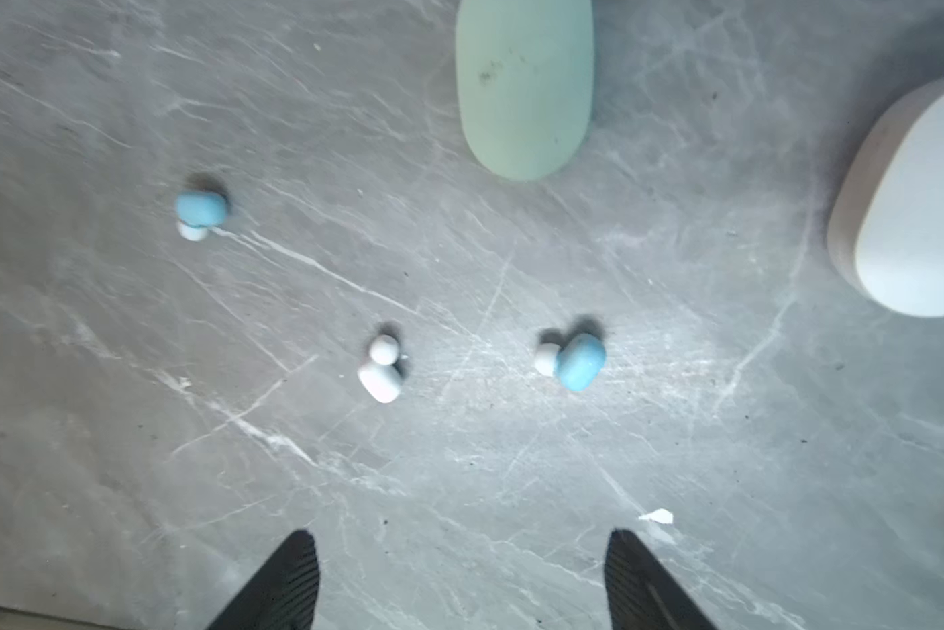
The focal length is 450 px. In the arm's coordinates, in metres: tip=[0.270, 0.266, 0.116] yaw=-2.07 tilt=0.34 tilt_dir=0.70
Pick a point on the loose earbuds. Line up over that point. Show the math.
Loose earbuds: pixel (580, 362)
Going straight down, the gripper lands at: (532, 340)
Gap right in the picture ≈ 0.020 m
Gap up in the picture ≈ 0.001 m
Picture right, in the arm's axes = (cos(yaw), sin(yaw)) = (cos(-2.07), sin(-2.07)) = (-0.479, -0.878)
Picture up, in the arm's axes = (-sin(yaw), cos(yaw)) = (0.878, -0.479)
Move = gap right × picture right + gap up × picture up = 0.020 × (-0.479, -0.878) + 0.001 × (0.878, -0.479) = (-0.009, -0.018) m
New position = tip + move = (0.270, 0.266) + (-0.009, -0.018) = (0.261, 0.248) m
Distance to move = √((-0.009)² + (-0.018)²) = 0.02012 m
Already lined up (within 0.02 m)? 0.02012 ≥ 0.02, so no
